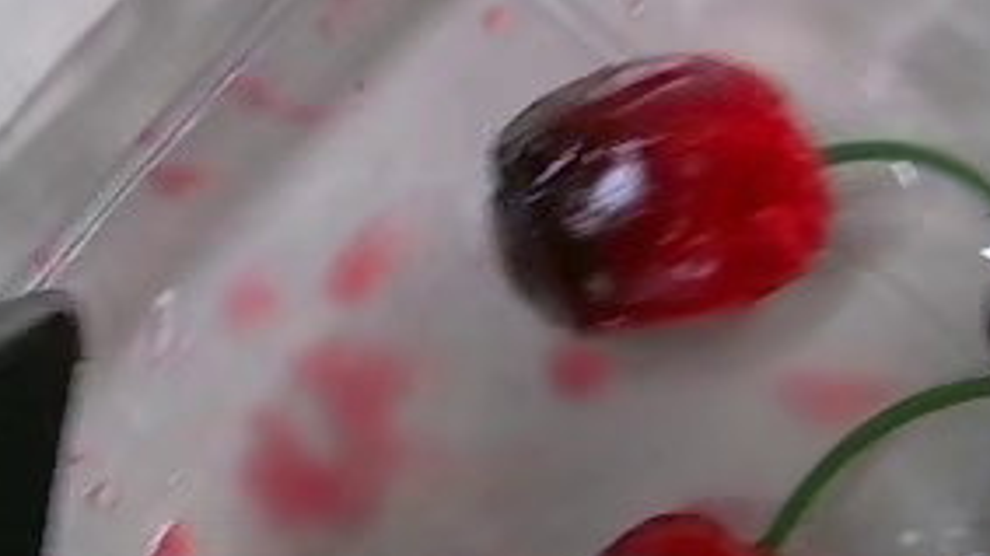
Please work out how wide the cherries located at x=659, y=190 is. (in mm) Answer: 32
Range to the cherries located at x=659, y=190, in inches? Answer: 5
